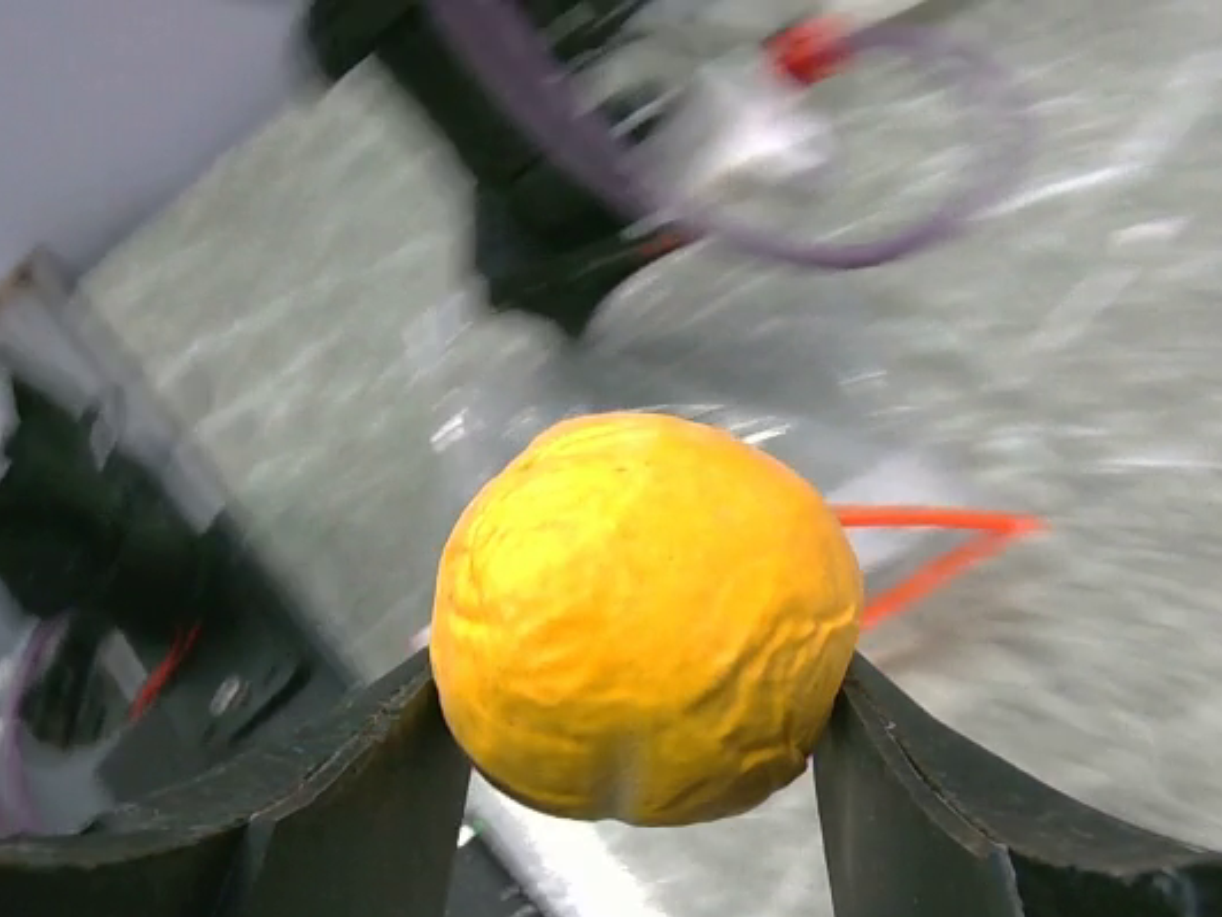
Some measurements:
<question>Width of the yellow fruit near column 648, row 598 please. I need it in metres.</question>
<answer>0.054 metres</answer>
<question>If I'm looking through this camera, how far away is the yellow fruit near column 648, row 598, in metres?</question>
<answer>0.103 metres</answer>
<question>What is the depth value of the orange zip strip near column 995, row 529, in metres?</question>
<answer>0.393 metres</answer>
